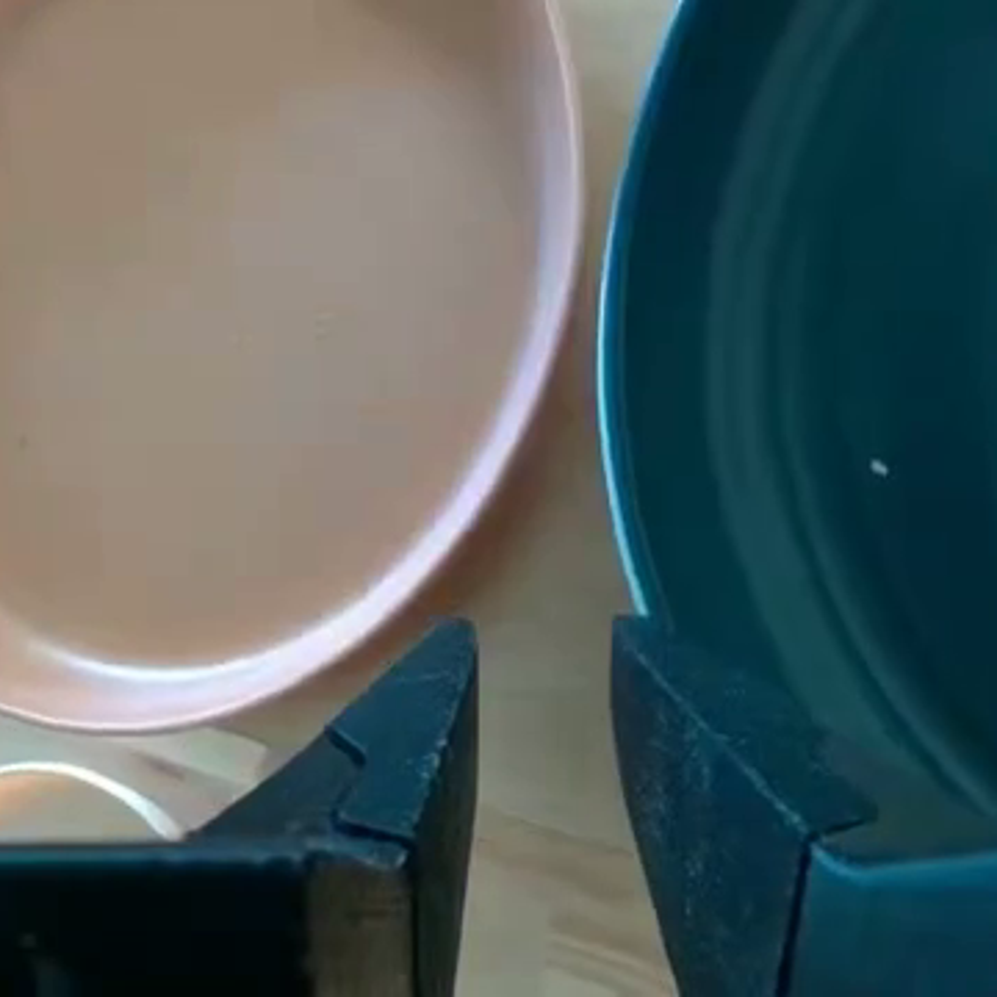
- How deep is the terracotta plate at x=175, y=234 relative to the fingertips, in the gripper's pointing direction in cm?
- 10.8 cm along the approach axis.
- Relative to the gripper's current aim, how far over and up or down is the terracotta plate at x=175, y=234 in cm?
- Approximately 7.6 cm to the left and 4.1 cm up.
